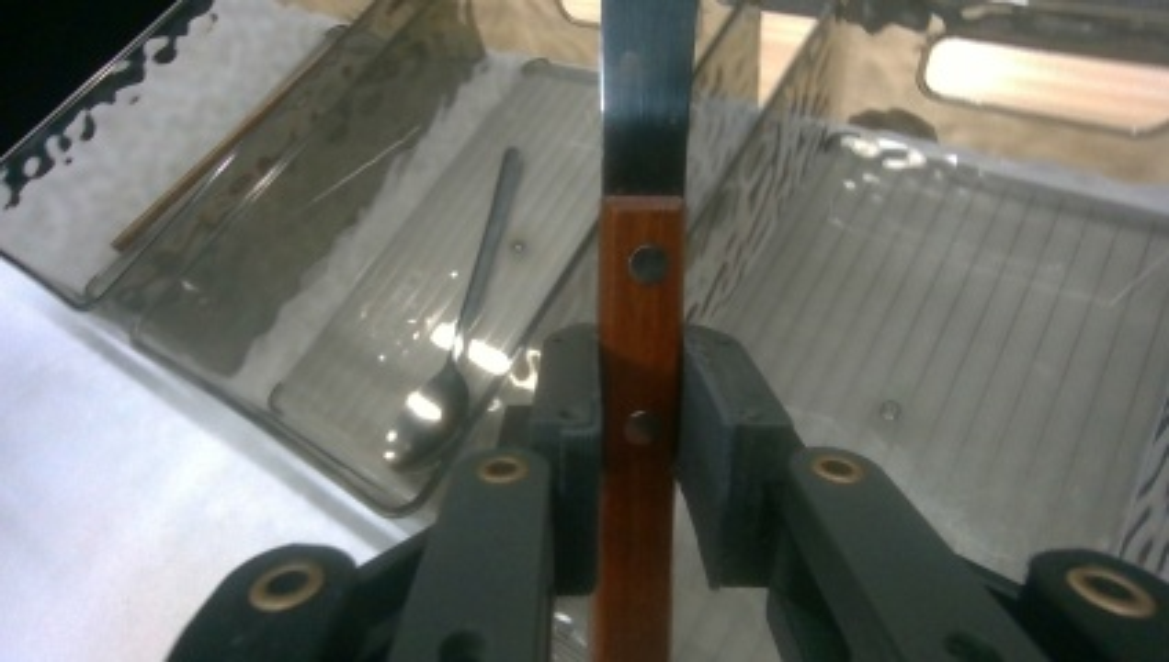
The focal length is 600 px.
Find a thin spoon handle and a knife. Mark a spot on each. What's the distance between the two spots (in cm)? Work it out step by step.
Thin spoon handle: at (514, 164), depth ≈ 33.2 cm
Knife: at (646, 26), depth ≈ 8.6 cm
Difference across the image ≈ 6.8 cm
Depth difference = 33.2 − 8.6 = 24.6 cm
Total distance = √(difference across the image² + depth difference²) = √(6.8² + 24.6²) = 25.5 cm
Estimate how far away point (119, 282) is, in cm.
24.6
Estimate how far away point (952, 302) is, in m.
0.239
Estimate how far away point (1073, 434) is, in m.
0.206
